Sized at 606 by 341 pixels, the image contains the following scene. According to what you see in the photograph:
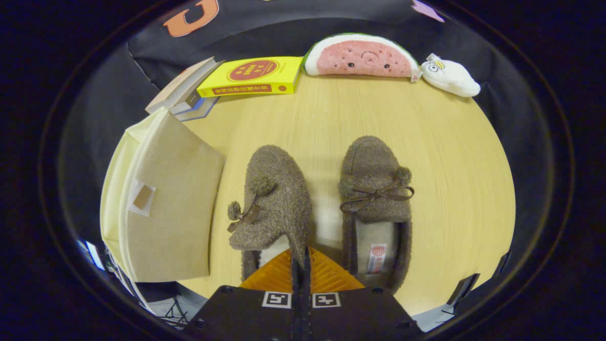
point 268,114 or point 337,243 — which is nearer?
point 337,243

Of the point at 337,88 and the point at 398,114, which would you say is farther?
the point at 337,88

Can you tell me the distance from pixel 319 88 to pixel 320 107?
0.272 feet

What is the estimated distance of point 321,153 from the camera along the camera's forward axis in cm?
26.5

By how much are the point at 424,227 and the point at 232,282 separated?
12.30 inches

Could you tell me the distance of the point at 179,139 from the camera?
0.559ft

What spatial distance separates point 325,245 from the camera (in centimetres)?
19.8

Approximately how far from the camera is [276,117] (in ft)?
1.049

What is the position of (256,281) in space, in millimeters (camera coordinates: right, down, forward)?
(-30, 79, 78)

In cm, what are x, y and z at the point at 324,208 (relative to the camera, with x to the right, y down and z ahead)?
(2.9, 6.0, 22.3)

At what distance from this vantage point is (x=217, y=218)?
0.240 m

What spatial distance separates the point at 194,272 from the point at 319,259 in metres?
0.212

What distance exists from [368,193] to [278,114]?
0.263m

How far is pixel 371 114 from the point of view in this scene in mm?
291

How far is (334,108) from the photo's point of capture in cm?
31.0

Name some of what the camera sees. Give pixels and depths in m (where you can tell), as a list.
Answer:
- wooden table (447, 158): 0.220 m
- watermelon plush (360, 56)
- yellow book (252, 76): 0.332 m
- beige fabric storage box (170, 209): 0.151 m
- small white plush (449, 77)

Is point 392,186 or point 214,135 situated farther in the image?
point 214,135

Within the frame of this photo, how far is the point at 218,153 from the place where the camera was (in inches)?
10.59
